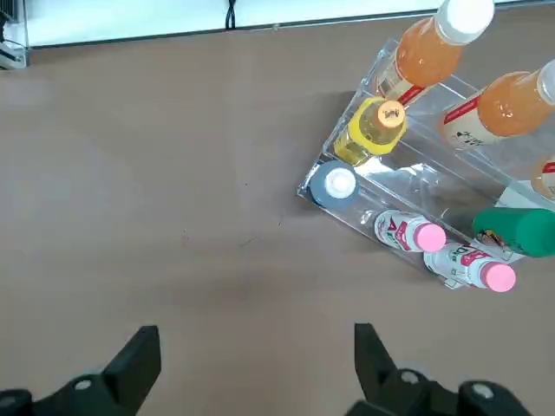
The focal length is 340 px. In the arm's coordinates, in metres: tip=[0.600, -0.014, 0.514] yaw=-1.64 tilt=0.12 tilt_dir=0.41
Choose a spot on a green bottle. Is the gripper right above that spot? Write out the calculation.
Green bottle: at (521, 230)
Where the gripper would land: (289, 234)
Error right in the picture ≈ 0.309 m
Error up in the picture ≈ 0.021 m
Picture right, in the arm's axes = (cos(yaw), sin(yaw)) = (cos(-1.64), sin(-1.64)) = (-0.069, -0.998)
Picture up, in the arm's axes = (-sin(yaw), cos(yaw)) = (0.998, -0.069)
Move = error right × picture right + error up × picture up = 0.309 × (-0.069, -0.998) + 0.021 × (0.998, -0.069) = (0.000, -0.310) m
Target = tip + move = (0.600, -0.014) + (0.000, -0.310) = (0.600, -0.324) m
Length of the move = √(0.000² + (-0.310)²) = 0.310 m
Lined up (within 0.02 m)? 0.310 ≥ 0.02, so no
